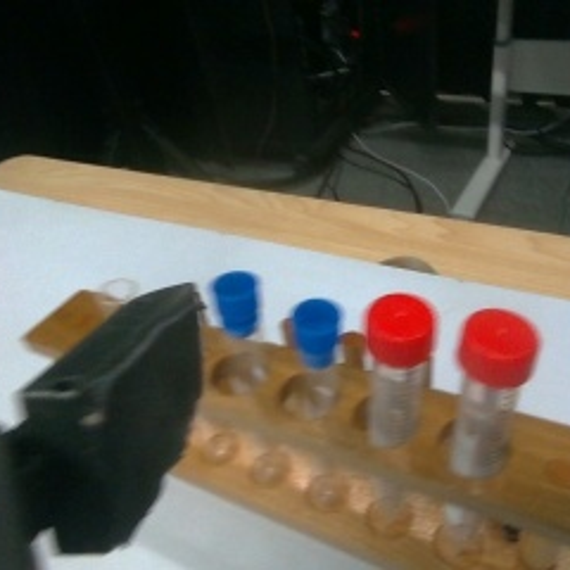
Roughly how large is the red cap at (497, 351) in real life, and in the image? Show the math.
Real size ≈ 2.1 cm
Endpoints: (489, 386), (507, 312)
Size in pixels = √((507 − 489)² + (386 − 312)²) = 76 px
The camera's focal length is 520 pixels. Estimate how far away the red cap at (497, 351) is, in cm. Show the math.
Distance = focal length × real size / size in pixels = 520 × 2.1 / 76 = 14.4 cm
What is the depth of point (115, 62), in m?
1.43
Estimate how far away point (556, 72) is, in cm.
149.0
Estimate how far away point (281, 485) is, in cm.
23.5
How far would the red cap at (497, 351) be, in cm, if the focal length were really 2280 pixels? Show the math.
Distance = focal length × real size / size in pixels = 2280 × 2.1 / 76 = 63.0 cm
